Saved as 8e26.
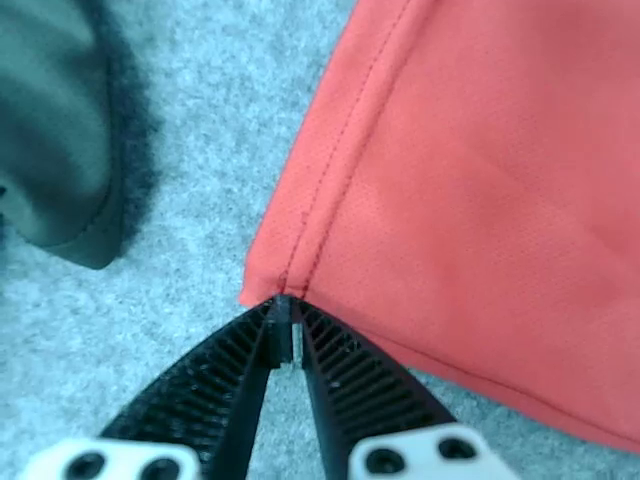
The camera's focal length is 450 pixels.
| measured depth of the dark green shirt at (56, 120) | 10 centimeters |
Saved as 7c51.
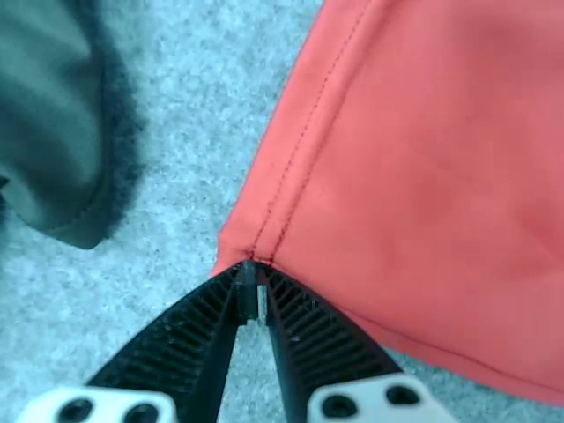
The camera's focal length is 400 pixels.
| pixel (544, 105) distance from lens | 12 centimeters |
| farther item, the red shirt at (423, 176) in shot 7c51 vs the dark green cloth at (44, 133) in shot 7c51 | the red shirt |
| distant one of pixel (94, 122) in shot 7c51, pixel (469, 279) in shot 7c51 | pixel (469, 279) in shot 7c51 |
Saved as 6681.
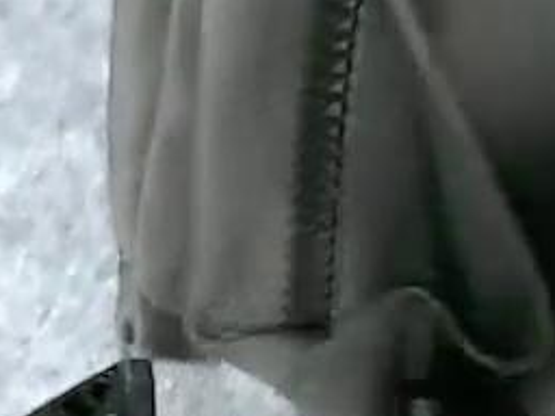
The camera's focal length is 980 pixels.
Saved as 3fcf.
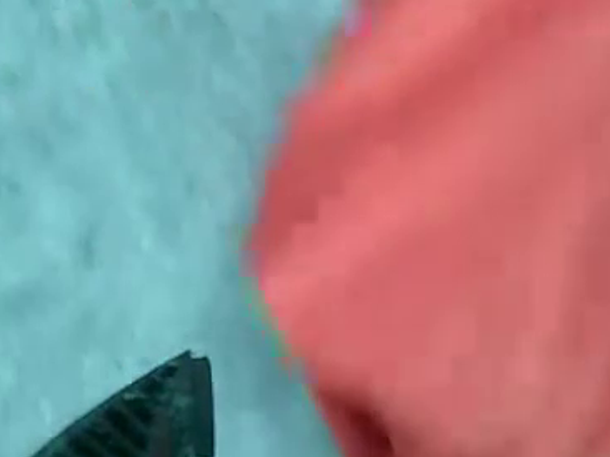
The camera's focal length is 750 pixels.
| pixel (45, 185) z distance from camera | 19 centimeters |
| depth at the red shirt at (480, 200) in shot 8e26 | 12 centimeters |
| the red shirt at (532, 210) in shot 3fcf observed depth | 22 centimeters |
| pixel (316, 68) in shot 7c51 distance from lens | 12 centimeters |
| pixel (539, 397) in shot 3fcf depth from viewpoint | 23 centimeters |
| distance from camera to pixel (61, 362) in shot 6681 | 14 centimeters |
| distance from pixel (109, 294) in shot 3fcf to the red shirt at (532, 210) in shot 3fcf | 12 centimeters |
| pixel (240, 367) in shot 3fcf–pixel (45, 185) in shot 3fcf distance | 8 centimeters |
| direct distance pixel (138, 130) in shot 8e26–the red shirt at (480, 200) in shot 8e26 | 9 centimeters |
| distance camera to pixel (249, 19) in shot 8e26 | 12 centimeters |
